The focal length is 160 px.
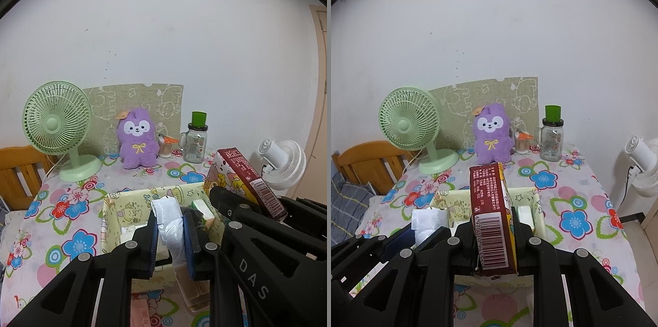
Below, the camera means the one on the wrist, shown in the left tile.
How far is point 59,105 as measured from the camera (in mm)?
309

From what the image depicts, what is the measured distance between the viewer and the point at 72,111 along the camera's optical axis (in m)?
0.34

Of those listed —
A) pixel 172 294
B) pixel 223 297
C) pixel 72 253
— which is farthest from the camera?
pixel 72 253

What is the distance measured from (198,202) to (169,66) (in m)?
0.51

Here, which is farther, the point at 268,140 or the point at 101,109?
the point at 268,140

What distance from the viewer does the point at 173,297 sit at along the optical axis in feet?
0.59

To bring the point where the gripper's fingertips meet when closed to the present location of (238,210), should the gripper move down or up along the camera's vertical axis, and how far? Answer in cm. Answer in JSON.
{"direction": "up", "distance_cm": 1.7}

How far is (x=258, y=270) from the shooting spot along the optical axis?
0.120 ft

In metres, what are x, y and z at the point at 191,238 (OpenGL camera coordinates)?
(0.015, -0.042, -0.077)

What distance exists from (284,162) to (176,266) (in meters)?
0.79

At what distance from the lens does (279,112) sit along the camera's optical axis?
2.299 ft

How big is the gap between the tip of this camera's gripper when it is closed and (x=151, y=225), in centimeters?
3.8

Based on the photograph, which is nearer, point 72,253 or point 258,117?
point 72,253

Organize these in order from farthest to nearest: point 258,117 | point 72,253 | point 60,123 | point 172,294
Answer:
point 258,117, point 60,123, point 72,253, point 172,294

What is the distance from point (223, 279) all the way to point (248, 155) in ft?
2.92

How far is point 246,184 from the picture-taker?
3.79 inches

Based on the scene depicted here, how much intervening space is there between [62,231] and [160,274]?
0.901 feet

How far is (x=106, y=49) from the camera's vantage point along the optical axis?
1.421ft

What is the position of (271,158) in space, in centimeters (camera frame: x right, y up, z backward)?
(52.4, 3.7, -62.2)

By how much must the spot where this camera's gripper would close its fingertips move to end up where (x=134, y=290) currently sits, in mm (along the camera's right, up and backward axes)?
(-49, -137, -38)

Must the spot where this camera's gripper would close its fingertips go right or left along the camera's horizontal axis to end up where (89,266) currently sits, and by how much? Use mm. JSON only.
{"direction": "left", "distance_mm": 39}

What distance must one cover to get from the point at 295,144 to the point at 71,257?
988 mm

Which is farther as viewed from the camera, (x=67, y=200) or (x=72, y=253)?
(x=67, y=200)

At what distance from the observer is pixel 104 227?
0.20m

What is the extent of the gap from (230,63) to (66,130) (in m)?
0.69

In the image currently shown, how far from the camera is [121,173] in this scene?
0.51m

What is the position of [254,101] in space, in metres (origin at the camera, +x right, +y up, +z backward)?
(0.459, 0.328, -0.647)
